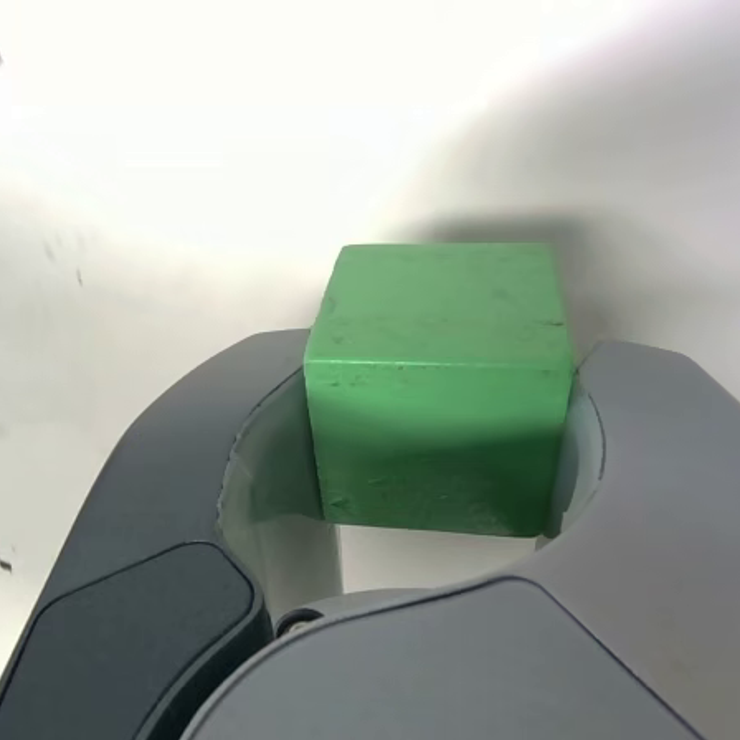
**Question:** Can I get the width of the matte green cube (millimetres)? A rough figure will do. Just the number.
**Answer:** 39

